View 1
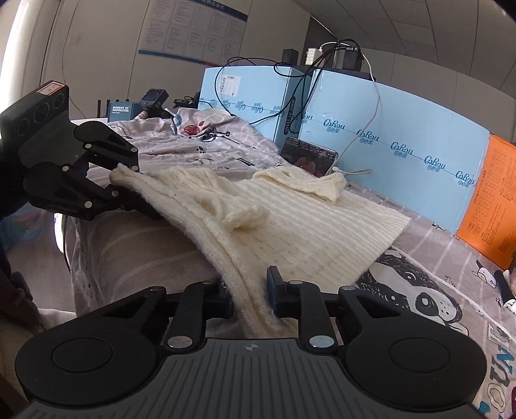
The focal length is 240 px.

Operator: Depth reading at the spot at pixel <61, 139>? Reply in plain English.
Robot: The spot at pixel <61, 139> sits about 0.195 metres away.
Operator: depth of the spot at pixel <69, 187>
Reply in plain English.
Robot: About 0.177 metres.
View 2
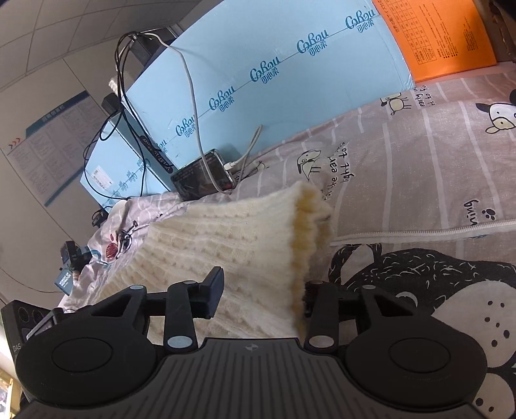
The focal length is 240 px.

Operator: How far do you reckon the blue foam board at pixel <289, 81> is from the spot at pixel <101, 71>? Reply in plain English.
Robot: Around 2.973 metres.
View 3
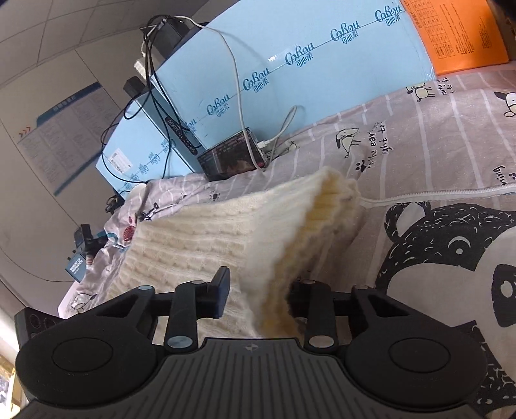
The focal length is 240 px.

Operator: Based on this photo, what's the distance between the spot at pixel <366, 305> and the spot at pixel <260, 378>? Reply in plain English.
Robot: Approximately 0.045 metres.
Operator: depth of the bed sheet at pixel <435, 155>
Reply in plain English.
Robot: It's roughly 0.172 metres from the lens.
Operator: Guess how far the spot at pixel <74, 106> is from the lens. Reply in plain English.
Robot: I'd say 1.783 metres.
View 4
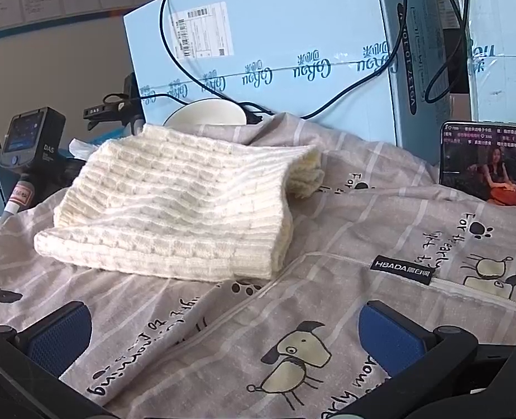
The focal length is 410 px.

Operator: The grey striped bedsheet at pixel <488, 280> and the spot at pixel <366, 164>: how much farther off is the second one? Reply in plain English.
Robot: Looks like 0.153 metres.
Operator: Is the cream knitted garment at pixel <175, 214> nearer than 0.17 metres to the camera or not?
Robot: no
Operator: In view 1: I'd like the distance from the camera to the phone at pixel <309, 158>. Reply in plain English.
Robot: About 0.556 metres.
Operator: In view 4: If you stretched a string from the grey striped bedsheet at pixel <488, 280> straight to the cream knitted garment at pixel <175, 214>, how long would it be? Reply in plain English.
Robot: Estimated: 0.248 metres.
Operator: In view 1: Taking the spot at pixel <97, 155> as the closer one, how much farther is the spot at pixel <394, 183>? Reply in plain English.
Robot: About 0.270 metres.
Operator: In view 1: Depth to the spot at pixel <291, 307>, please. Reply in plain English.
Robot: It's roughly 0.090 metres from the lens.
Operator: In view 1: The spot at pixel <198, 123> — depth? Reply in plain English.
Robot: Its depth is about 0.694 metres.
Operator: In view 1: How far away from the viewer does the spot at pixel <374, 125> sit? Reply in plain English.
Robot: Somewhere near 0.478 metres.
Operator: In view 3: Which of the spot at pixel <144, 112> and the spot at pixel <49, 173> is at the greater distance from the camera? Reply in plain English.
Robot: I'd go with the spot at pixel <49, 173>.
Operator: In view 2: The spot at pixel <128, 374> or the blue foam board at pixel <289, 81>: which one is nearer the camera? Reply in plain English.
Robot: The spot at pixel <128, 374> is in front.
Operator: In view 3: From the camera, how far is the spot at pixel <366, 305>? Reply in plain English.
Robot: It's about 0.070 metres away.
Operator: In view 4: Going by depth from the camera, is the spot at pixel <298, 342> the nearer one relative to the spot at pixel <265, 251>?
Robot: yes
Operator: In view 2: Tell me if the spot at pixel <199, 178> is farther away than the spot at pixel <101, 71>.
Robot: no
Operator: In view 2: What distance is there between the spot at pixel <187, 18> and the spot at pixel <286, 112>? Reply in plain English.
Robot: They're about 4.286 metres apart.
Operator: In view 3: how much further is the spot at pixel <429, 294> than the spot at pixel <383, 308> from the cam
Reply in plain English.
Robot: 0.035 metres, approximately.
